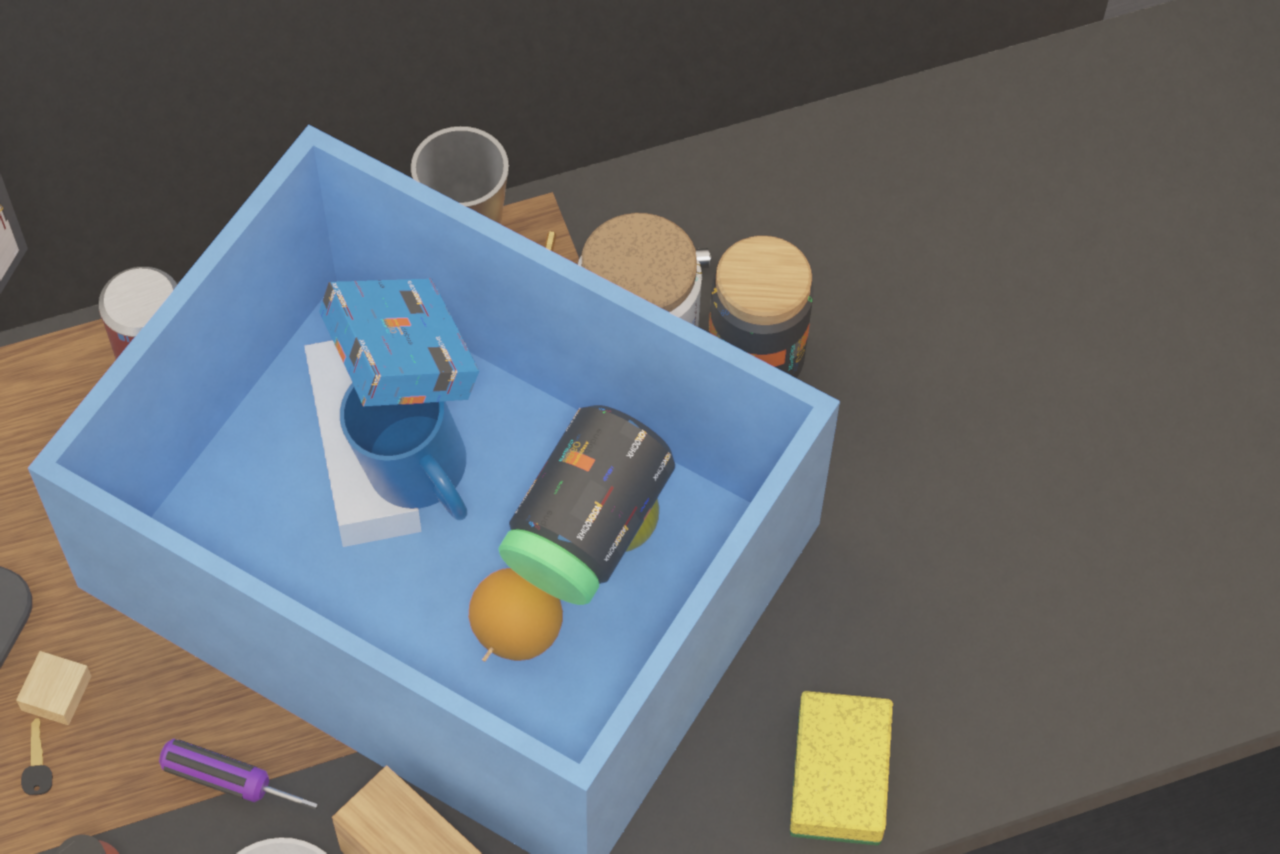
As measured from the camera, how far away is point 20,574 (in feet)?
5.591

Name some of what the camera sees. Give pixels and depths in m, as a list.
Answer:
- jar (764,301): 1.687 m
- box (398,341): 1.600 m

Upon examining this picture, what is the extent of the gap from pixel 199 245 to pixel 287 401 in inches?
21.92

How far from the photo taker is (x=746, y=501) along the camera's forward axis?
1734 mm

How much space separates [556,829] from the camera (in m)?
1.545

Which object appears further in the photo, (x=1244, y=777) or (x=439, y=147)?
(x=1244, y=777)

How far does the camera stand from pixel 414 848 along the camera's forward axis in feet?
5.094

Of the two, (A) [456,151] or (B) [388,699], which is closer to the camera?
(B) [388,699]

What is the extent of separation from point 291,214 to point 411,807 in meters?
0.406

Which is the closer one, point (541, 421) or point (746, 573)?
point (746, 573)

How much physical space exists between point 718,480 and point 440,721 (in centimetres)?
32.0

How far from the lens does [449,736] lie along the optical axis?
4.970ft

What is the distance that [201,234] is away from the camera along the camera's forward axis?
227.0 centimetres

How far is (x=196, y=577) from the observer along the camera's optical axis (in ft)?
5.051

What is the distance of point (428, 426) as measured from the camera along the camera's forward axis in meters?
1.707

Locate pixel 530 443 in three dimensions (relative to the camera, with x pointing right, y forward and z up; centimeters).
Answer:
(-7.5, 175.4, -1.1)

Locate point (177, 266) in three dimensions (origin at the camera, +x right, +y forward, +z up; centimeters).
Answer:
(-41.8, 229.9, 14.5)

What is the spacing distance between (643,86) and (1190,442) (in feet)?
2.413
